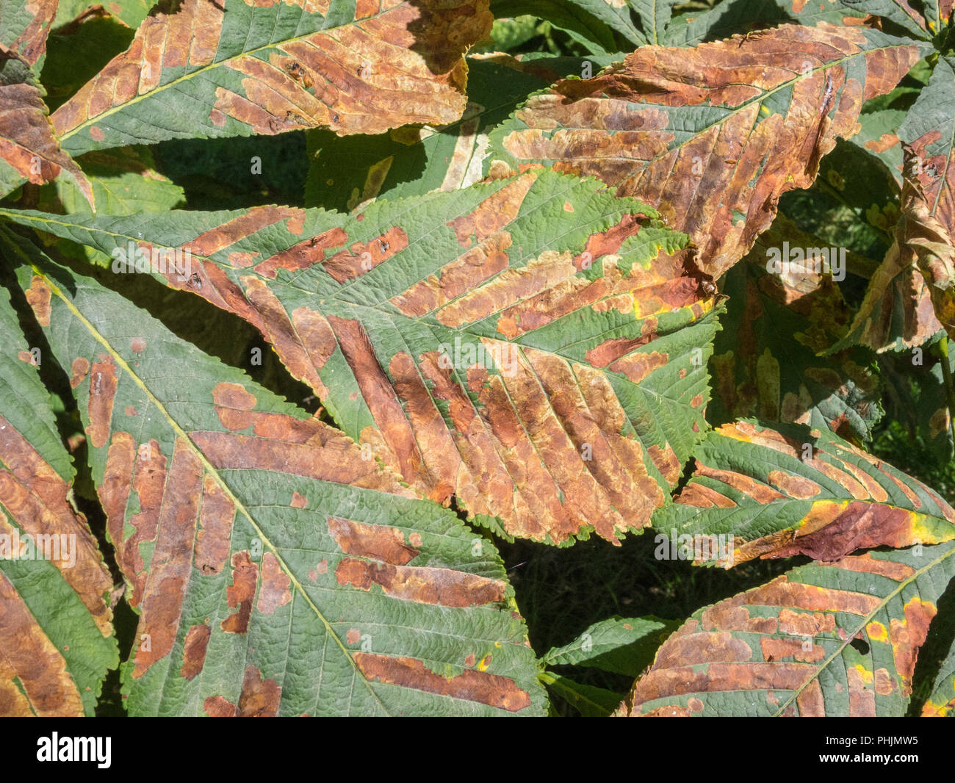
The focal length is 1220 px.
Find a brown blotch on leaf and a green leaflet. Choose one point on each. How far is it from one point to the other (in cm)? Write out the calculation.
Brown blotch on leaf: pixel (169, 559), depth ~ 27.4 cm
Green leaflet: pixel (273, 543), depth ~ 27.6 cm
Difference across the image ~ 2.3 cm
Depth difference = 27.6 - 27.4 = 0.2 cm
Distance = sqrt(difference across the image**2 + depth difference**2) = sqrt(2.3**2 + 0.2**2) = 2.3 cm
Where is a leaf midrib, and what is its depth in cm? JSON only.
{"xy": [207, 467], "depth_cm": 27.5}
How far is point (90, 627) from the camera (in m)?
0.282
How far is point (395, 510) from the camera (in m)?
0.283
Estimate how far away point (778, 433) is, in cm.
33.3
